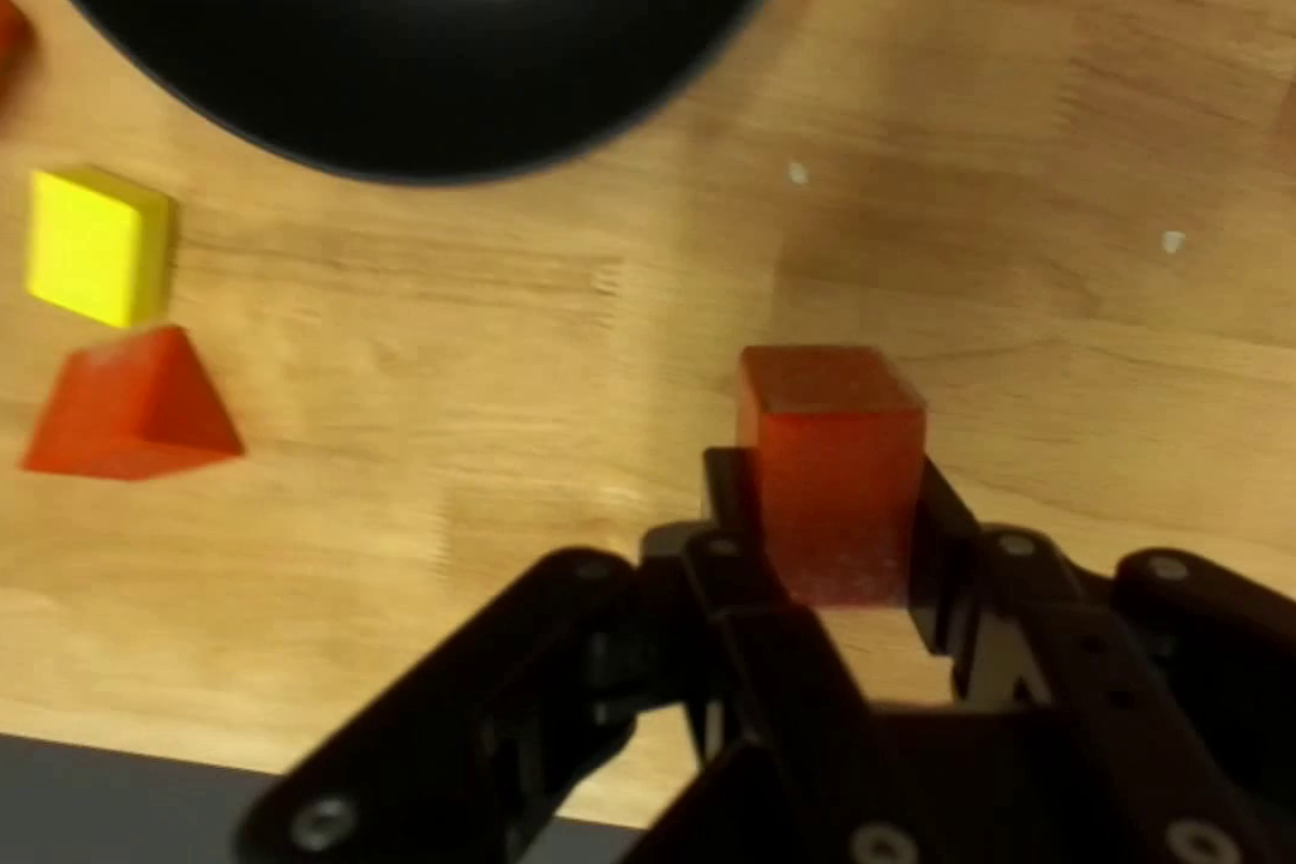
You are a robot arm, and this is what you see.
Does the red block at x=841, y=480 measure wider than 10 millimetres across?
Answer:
yep
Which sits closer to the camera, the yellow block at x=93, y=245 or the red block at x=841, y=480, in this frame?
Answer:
red block
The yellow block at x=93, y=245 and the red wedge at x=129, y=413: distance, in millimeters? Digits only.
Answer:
47
